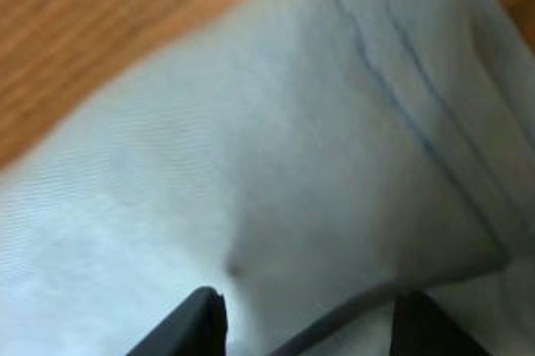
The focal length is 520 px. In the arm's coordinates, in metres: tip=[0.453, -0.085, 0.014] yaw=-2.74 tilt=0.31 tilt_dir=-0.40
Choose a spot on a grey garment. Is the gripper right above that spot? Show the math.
Grey garment: pixel (337, 152)
Going straight down, the gripper lands at: (326, 266)
Gap right in the picture ~ 0.001 m
Gap up in the picture ~ 0.027 m
Picture right, in the arm's axes = (cos(yaw), sin(yaw)) = (cos(-2.74), sin(-2.74)) = (-0.920, -0.391)
Picture up, in the arm's axes = (-sin(yaw), cos(yaw)) = (0.391, -0.920)
Move = gap right * picture right + gap up * picture up = 0.001 * (-0.920, -0.391) + 0.027 * (0.391, -0.920) = (0.010, -0.025) m
New position = tip + move = (0.453, -0.085) + (0.010, -0.025) = (0.463, -0.110) m
Length of the move = sqrt(0.010**2 + (-0.025)**2) = 0.027 m
Lined up (within 0.02 m)? 0.027 >= 0.02, so no
